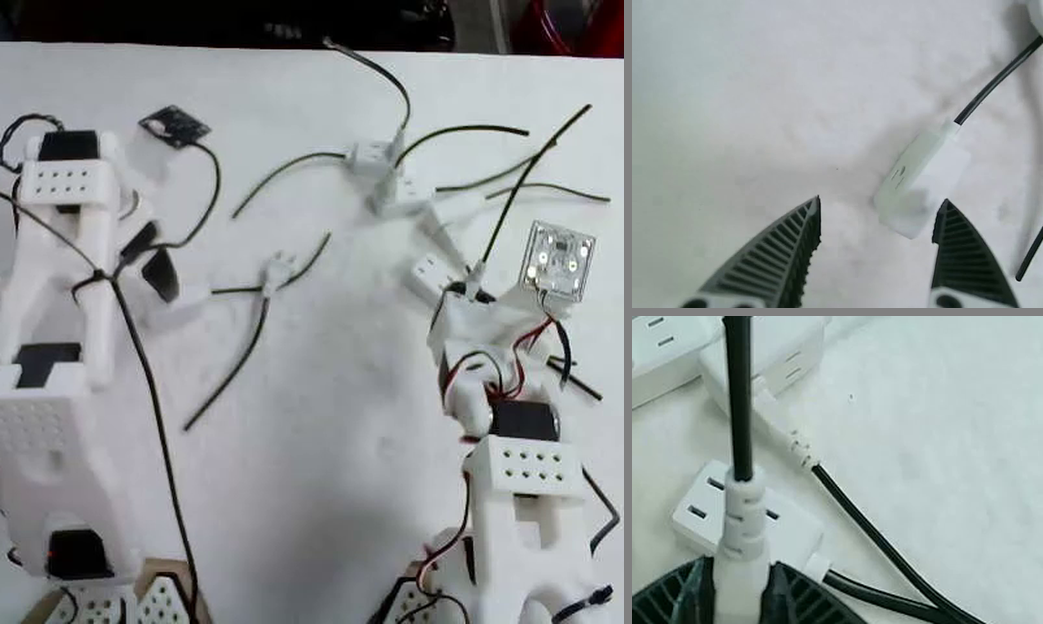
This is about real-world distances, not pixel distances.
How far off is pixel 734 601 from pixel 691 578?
0.01m

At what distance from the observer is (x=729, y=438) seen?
8.99 inches

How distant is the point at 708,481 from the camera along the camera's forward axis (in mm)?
194

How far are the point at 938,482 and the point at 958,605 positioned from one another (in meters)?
0.04

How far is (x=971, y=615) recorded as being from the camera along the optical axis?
0.19 meters

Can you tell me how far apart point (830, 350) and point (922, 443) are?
5.8 centimetres

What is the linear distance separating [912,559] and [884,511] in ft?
0.07

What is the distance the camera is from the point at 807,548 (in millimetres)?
186

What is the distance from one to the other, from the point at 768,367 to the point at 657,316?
0.06 metres

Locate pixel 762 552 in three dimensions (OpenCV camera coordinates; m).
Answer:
(-0.017, 0.019, 0.128)

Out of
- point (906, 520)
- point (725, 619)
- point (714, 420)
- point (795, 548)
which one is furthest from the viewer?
point (714, 420)

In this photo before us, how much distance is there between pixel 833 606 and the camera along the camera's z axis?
11.6 centimetres

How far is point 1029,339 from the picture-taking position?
9.46 inches

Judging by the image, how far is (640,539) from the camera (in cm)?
21.1

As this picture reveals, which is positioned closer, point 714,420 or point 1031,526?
point 1031,526

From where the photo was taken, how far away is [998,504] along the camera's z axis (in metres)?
0.21

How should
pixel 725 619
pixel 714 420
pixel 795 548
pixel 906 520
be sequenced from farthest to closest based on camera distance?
pixel 714 420 → pixel 906 520 → pixel 795 548 → pixel 725 619

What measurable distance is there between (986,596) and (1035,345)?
10.4cm

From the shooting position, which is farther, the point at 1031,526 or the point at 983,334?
the point at 983,334

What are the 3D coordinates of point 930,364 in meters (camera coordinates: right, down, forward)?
(0.036, -0.042, 0.238)

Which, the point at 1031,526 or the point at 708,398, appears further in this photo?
the point at 708,398

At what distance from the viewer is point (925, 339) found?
0.800 ft

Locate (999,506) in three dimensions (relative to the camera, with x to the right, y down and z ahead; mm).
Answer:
(56, 13, 209)
